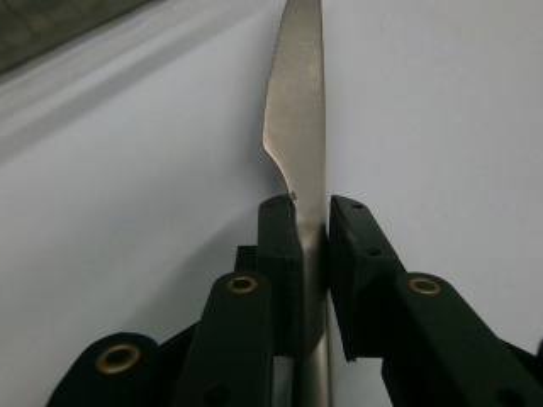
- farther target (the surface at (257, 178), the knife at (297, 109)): The surface at (257, 178).
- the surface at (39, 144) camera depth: 132 millimeters.
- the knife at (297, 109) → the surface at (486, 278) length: 87 millimeters.
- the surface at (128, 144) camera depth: 135 millimeters.
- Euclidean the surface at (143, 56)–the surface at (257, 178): 73 millimeters.
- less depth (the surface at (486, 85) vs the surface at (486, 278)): The surface at (486, 278).
